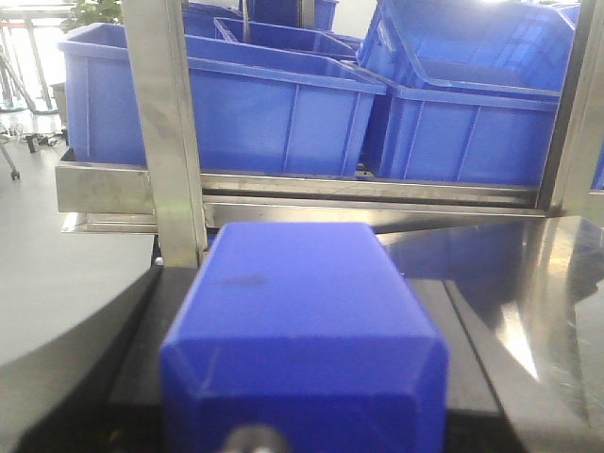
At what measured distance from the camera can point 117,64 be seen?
2.051 feet

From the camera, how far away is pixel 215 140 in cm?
70.0

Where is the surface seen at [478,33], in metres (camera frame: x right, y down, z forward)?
(0.410, -0.376, 1.024)

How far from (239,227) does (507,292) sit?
0.564 metres

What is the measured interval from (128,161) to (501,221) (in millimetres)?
603

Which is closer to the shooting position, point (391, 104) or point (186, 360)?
point (186, 360)

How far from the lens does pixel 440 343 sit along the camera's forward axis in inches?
2.60

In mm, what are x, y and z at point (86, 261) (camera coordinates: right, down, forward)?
(-909, 251, 2079)

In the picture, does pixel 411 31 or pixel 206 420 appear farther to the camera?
pixel 411 31

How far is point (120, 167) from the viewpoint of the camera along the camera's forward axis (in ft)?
2.126

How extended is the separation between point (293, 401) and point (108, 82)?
650 millimetres

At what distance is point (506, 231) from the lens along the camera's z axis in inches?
28.99

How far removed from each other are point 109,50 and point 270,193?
295mm

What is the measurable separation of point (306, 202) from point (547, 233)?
0.378 metres

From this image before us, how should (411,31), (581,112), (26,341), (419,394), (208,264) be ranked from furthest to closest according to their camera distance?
1. (26,341)
2. (411,31)
3. (581,112)
4. (208,264)
5. (419,394)

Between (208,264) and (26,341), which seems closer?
(208,264)

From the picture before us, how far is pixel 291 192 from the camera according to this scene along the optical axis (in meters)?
0.719

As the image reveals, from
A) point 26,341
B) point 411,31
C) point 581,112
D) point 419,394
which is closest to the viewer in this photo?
point 419,394

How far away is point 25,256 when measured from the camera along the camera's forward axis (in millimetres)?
2124

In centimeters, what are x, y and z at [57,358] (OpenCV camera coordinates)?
(-3.8, 2.5, 7.6)

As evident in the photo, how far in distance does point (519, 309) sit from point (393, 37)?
50.7 cm

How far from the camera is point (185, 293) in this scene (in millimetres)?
100

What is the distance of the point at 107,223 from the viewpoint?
0.674 meters
